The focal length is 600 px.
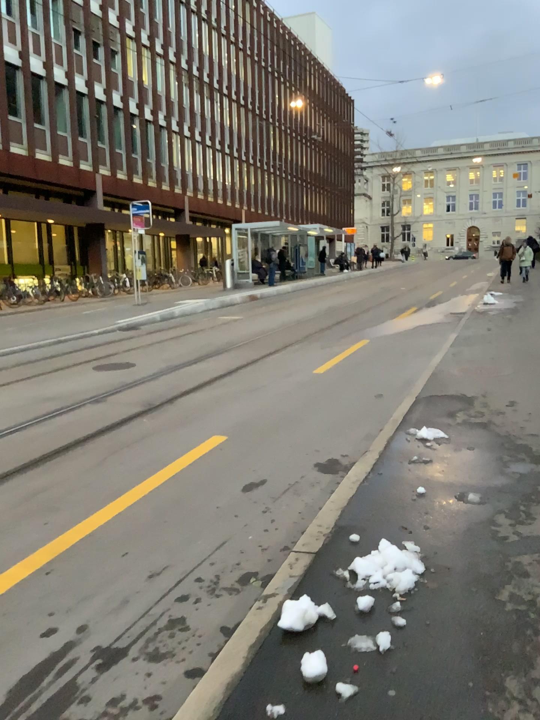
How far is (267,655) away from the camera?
232 cm

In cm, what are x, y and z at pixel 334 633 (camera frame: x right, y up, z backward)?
(26, -112, -240)

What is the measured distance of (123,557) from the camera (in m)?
3.32

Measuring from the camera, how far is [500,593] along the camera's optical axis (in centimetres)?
259

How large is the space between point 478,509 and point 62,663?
229 centimetres

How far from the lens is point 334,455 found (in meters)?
4.78

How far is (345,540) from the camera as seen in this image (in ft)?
10.5

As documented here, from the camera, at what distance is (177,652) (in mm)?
2516

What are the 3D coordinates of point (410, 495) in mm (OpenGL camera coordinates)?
(878, -885, -3711)

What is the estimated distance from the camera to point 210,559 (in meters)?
3.25

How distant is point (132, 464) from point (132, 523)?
1126 millimetres

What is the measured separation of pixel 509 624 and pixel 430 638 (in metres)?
0.33

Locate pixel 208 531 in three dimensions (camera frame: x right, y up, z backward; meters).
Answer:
(-0.36, -1.08, -3.60)

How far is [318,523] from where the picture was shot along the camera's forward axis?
3502 millimetres

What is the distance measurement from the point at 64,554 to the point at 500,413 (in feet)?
11.5

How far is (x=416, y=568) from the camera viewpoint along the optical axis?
283 centimetres
